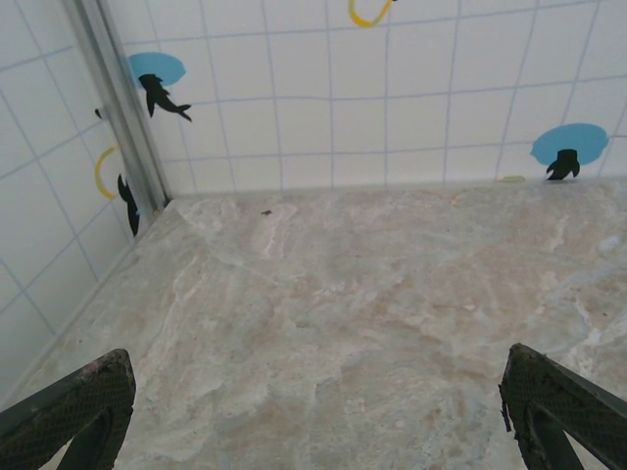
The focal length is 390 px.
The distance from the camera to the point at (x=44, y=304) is 38.8 centimeters.
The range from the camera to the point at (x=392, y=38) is 44.0 centimeters.
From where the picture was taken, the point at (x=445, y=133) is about 49.8 centimeters away.
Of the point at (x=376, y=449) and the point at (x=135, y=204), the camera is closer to the point at (x=376, y=449).
